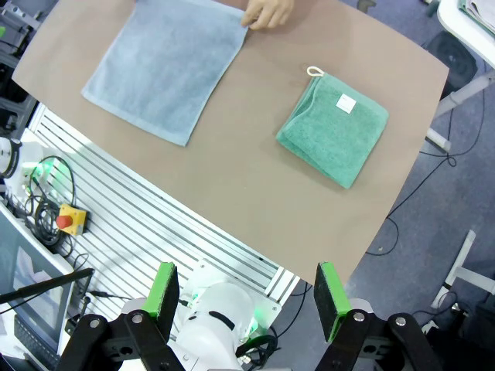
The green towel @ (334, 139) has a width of 16.7 centimeters.
